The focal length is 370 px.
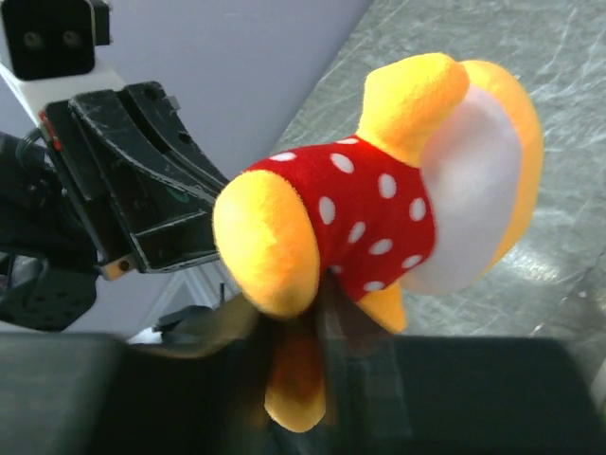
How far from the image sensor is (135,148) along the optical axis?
182 millimetres

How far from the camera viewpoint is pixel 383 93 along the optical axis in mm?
119

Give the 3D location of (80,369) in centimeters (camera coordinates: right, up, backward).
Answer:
(-2.0, -1.2, -3.2)

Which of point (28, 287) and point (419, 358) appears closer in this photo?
point (419, 358)

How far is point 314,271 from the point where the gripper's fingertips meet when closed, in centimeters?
5.0

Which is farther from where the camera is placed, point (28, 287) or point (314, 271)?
point (28, 287)

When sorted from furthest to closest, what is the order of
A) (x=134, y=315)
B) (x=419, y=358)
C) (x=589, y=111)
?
(x=134, y=315)
(x=589, y=111)
(x=419, y=358)

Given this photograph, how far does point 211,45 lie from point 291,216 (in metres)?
0.57

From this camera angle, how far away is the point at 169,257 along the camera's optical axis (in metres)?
0.20

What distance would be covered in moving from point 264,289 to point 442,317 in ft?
1.14

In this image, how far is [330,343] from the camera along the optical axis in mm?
72

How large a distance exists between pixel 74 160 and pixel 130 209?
35 mm

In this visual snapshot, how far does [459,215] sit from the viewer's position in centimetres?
13.4

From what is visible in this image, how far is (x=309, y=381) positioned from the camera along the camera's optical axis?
0.11 meters

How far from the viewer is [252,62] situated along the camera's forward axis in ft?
2.04

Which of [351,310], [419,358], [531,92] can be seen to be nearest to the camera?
[419,358]

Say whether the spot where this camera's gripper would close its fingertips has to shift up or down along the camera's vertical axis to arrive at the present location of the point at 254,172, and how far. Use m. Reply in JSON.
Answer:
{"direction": "up", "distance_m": 0.033}

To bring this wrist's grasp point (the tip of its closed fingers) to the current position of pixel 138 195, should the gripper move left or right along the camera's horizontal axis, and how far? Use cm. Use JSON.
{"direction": "left", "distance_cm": 8.5}

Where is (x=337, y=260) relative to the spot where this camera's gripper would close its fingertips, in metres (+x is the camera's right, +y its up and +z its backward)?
(0.014, 0.008, 0.037)

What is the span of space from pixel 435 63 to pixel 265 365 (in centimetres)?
10.3

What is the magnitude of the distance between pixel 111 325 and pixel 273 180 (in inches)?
30.35

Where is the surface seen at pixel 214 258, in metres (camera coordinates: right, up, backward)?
(-0.049, -0.017, -0.190)

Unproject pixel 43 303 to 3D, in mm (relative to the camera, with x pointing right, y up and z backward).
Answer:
(-201, -59, -277)

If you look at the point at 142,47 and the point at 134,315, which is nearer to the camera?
the point at 142,47

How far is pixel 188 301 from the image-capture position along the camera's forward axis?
699 millimetres

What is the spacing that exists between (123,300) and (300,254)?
2.414 ft

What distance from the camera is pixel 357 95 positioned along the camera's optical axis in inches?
23.26
